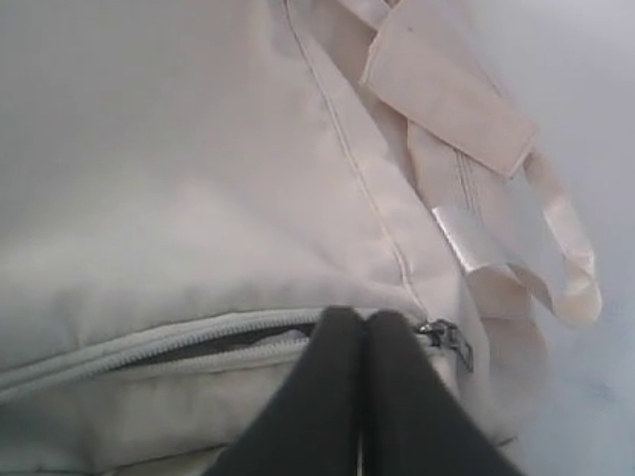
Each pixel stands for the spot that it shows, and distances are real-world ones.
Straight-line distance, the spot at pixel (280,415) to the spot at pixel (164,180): 24.3 centimeters.
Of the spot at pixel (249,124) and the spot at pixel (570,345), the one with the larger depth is the spot at pixel (570,345).
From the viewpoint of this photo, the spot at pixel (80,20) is 33.4 centimeters away.
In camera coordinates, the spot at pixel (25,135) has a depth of 29.8 centimeters.
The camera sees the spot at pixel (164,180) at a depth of 31.9 centimeters.
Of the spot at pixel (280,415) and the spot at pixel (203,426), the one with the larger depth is the spot at pixel (203,426).
